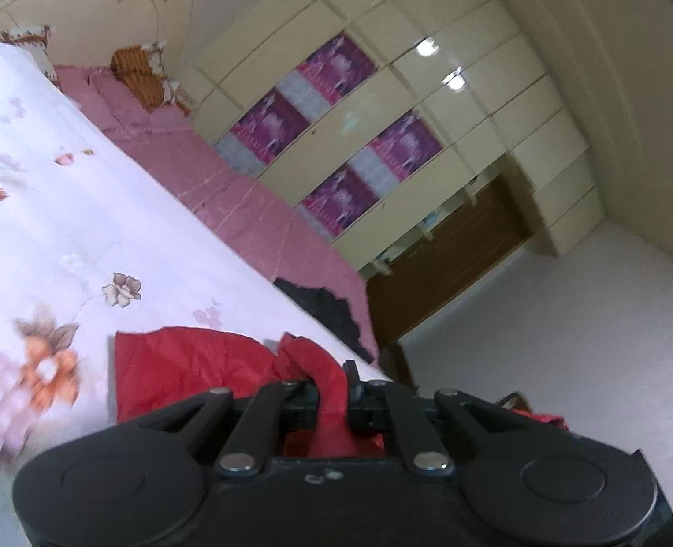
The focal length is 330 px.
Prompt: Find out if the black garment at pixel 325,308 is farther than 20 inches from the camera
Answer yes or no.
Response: yes

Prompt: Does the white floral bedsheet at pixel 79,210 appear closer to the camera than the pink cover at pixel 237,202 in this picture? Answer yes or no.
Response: yes

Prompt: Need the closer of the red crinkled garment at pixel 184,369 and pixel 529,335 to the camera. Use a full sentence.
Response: Looking at the red crinkled garment at pixel 184,369 and pixel 529,335, what sits nearer the lens is the red crinkled garment at pixel 184,369.

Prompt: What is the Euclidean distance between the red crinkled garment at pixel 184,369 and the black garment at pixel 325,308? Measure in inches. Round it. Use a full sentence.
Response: Measured in 3D, the distance from the red crinkled garment at pixel 184,369 to the black garment at pixel 325,308 is 35 inches.

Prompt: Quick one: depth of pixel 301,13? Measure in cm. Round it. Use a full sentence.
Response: Pixel 301,13 has a depth from the camera of 167 centimetres.

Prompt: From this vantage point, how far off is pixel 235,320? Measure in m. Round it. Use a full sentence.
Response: The depth of pixel 235,320 is 0.39 metres.

